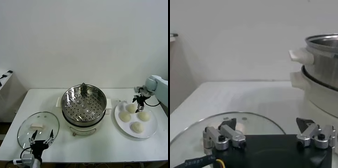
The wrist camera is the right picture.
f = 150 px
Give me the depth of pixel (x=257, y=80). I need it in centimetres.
70
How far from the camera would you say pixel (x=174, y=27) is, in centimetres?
64
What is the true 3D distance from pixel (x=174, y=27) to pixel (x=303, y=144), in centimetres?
69
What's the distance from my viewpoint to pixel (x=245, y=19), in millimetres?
603
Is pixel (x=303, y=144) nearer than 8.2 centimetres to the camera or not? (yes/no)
no
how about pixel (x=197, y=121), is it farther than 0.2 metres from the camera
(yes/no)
yes
